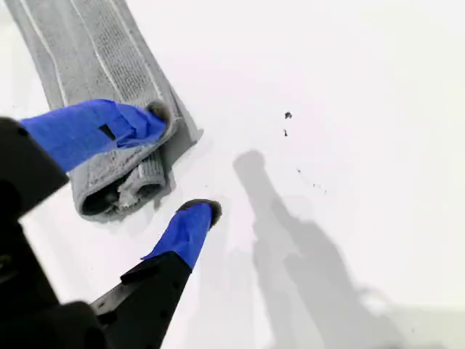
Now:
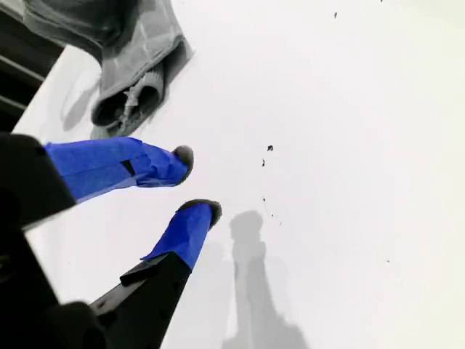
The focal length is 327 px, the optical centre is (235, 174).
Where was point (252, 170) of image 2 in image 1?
[274, 142]
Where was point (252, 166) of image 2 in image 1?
[273, 138]
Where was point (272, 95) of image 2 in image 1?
[272, 57]
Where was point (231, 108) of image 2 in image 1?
[226, 78]
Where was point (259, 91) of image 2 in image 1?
[254, 54]
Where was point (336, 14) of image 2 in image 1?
out of view
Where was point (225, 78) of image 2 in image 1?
[206, 43]
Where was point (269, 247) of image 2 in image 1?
[320, 216]
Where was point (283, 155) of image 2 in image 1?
[306, 122]
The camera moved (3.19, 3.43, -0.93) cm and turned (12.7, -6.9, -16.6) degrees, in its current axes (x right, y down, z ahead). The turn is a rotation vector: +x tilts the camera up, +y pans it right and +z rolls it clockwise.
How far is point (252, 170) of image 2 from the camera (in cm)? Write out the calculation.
Same point in image 1: (274, 142)
Lens distortion: small
With the camera's turn undone = (274, 142) rotated by (-12.7, 6.9, 16.6) degrees = (312, 233)
Disparity in y = 233 - 170 = 63 px
Pixels from centre = 233 - 174 = 59 px
Depth = (focal length × move down - pixels from centre × move ahead) / disparity = (327 × 3.43 - 59 × (-0.93)) / 63 = (1121.61 - (-54.87)) / 63 = 1176.48 / 63 = 18.7 cm
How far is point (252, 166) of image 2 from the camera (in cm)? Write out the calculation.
Same point in image 1: (273, 138)
Lens distortion: small
With the camera's turn undone = (273, 138) rotated by (-12.7, 6.9, 16.6) degrees = (312, 228)
Disparity in y = 228 - 166 = 62 px
Pixels from centre = 228 - 174 = 54 px
Depth = (focal length × move down - pixels from centre × move ahead) / disparity = (327 × 3.43 - 54 × (-0.93)) / 62 = (1121.61 - (-50.22)) / 62 = 1171.83 / 62 = 18.9 cm
